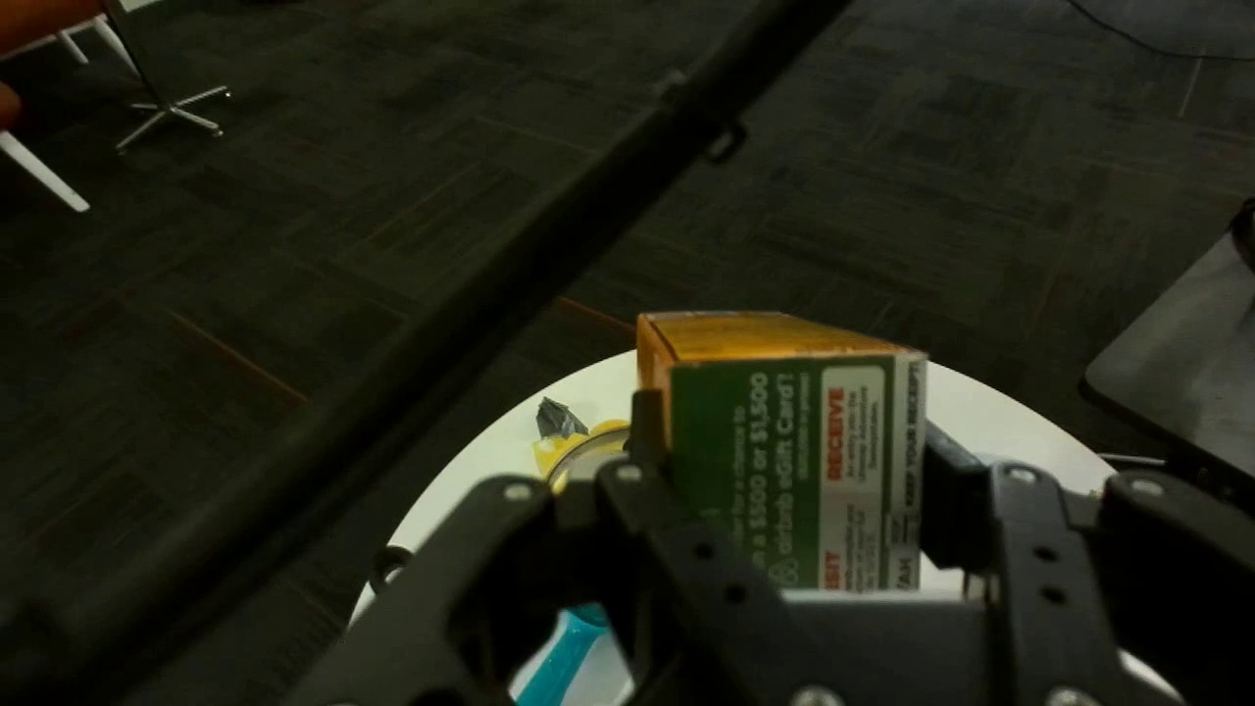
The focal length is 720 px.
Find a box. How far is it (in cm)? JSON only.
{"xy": [774, 417], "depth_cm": 13.5}
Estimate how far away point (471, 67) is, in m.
2.988
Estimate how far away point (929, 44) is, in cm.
277.4
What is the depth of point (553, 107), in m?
2.671
